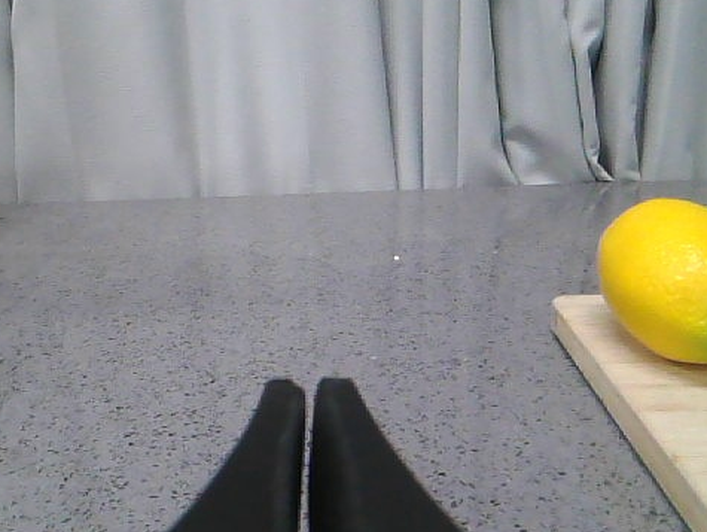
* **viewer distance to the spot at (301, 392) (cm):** 10.7
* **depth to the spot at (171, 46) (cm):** 67.2
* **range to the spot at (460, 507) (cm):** 27.7
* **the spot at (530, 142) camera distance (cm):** 71.7
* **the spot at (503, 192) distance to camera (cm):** 70.0
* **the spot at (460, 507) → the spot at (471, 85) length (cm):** 48.3
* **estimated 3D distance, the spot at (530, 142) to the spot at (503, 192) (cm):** 6.1
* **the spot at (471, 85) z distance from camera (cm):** 68.2
